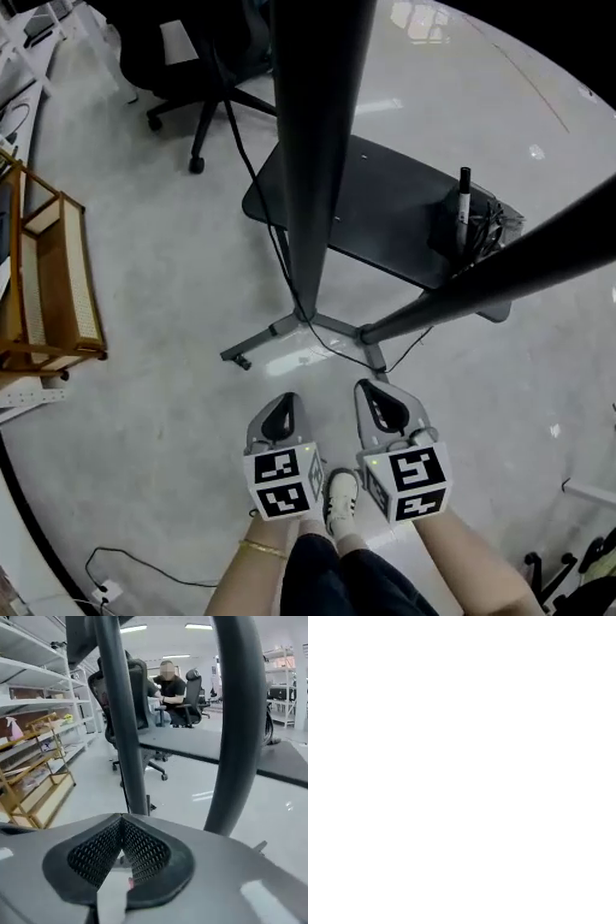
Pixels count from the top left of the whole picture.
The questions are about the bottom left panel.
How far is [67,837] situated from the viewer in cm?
5.8

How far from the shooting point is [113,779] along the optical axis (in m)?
1.244

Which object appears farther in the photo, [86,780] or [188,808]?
[86,780]

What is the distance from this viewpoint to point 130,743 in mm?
241

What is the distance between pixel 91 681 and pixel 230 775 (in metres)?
1.077

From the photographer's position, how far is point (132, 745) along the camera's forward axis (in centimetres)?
24.5

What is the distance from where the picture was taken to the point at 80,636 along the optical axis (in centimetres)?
24.7

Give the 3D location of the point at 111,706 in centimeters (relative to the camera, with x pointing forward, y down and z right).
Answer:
(20.7, -11.9, -7.5)

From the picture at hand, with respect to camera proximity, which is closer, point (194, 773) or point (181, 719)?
point (194, 773)

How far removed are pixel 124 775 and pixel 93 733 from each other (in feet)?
9.852

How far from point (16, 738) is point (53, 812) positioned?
646 mm

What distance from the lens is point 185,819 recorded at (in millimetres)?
812

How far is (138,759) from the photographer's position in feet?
0.876

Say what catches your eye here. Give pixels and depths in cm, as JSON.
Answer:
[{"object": "seated person", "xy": [170, 689], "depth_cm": 146.3}]

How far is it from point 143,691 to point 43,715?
201.9 cm

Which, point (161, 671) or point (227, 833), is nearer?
point (227, 833)

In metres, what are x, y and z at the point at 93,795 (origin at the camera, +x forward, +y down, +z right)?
(1.040, 0.241, -0.525)

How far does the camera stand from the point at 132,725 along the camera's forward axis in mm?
229
